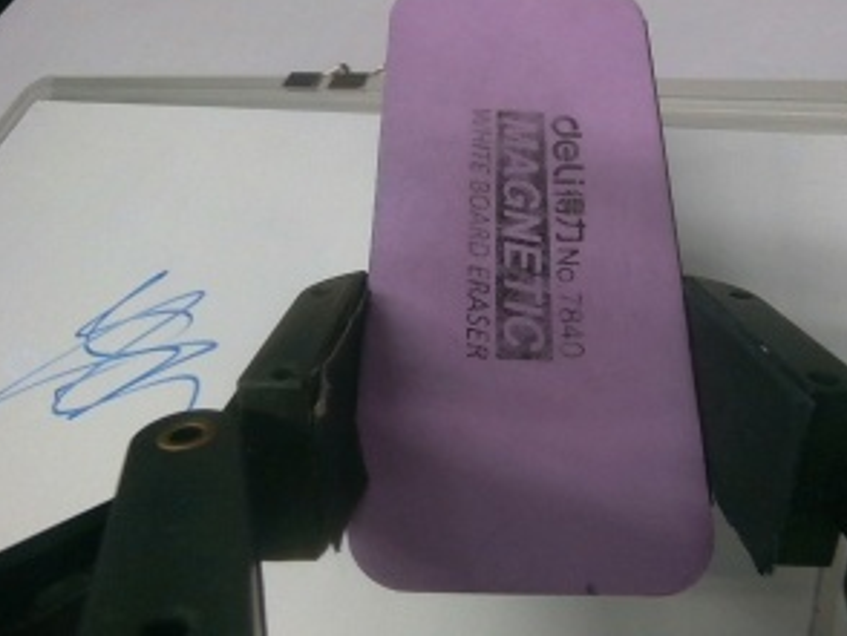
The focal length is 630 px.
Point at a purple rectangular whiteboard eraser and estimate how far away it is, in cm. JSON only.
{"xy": [531, 441], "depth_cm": 8.6}
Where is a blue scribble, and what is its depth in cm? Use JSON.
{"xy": [128, 358], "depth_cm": 22.6}
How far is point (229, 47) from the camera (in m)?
0.326
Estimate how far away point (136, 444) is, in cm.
6.4
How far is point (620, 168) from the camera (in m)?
0.100
